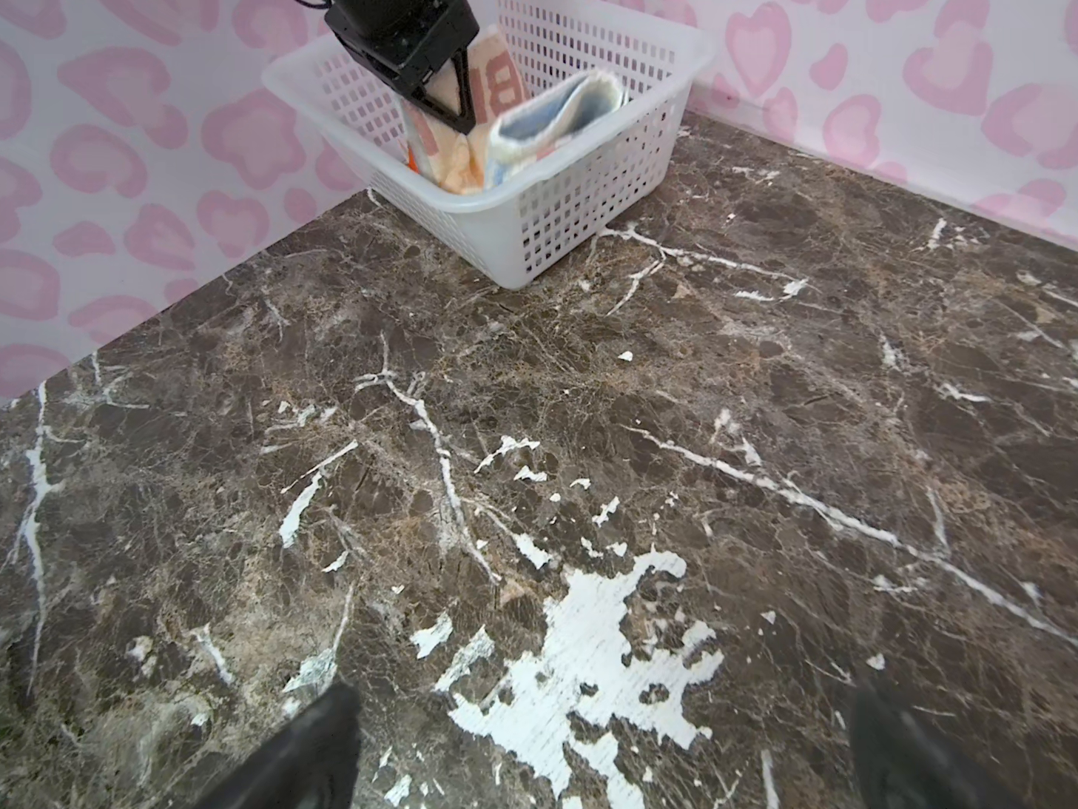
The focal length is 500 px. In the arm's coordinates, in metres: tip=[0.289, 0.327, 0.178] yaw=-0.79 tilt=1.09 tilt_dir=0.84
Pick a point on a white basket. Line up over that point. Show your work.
White basket: at (516, 226)
Where the gripper would land: (643, 764)
Offset right in the image ≈ -0.068 m
Offset up in the image ≈ 0.294 m
Image right, in the arm's axes = (cos(yaw), sin(yaw)) = (cos(-0.79), sin(-0.79)) = (0.704, -0.710)
Image up, in the arm's axes = (-sin(yaw), cos(yaw)) = (0.710, 0.704)
Move = offset right * image right + offset up * image up = -0.068 * (0.704, -0.710) + 0.294 * (0.710, 0.704) = (0.161, 0.255) m
Target = tip + move = (0.289, 0.327) + (0.161, 0.255) = (0.450, 0.582) m
Distance to move = sqrt(0.161^2 + 0.255^2) = 0.302 m
Already lined up (within 0.02 m)? 0.302 >= 0.02, so no
